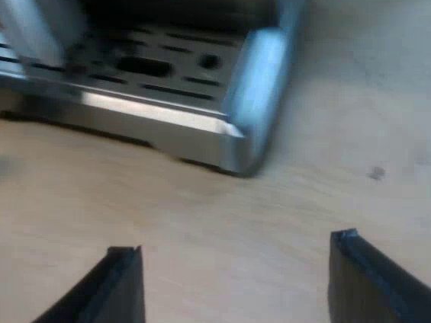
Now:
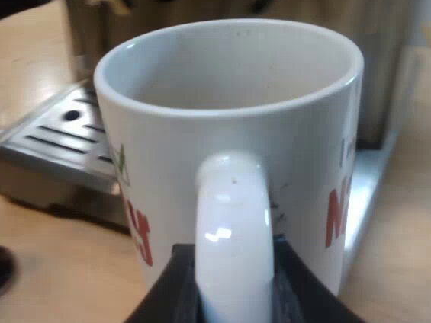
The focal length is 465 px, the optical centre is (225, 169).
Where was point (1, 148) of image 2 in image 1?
out of view
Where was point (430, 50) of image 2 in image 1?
out of view
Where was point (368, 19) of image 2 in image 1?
out of view
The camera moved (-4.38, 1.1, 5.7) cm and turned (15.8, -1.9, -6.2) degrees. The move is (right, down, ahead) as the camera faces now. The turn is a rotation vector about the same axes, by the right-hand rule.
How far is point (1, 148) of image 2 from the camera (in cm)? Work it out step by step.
Same point in image 1: out of view, so can't triangulate
Depth ≈ 39.6 cm
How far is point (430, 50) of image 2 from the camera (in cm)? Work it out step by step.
Same point in image 1: out of view, so can't triangulate
Depth ≈ 61.9 cm
